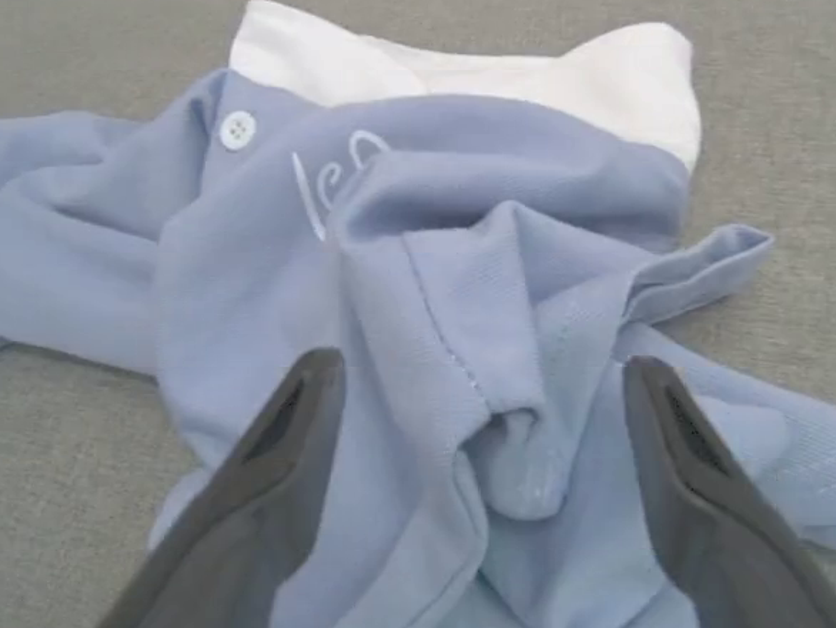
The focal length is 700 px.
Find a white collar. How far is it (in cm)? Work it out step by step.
Pixel: (618, 83)
Edge pixels: (243, 21), (696, 100)
Apparent span = sqrt((696 - 243)^2 + (100 - 21)^2) = 460 px
Physical span: about 17.3 cm
Depth = focal length * physical span / apparent span = 700 * 17.3 / 460 = 26.3 cm
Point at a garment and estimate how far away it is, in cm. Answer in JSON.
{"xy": [383, 200], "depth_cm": 17.2}
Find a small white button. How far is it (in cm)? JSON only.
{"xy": [237, 129], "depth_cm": 22.2}
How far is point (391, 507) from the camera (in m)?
0.16
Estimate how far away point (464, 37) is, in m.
0.33
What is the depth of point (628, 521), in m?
0.15
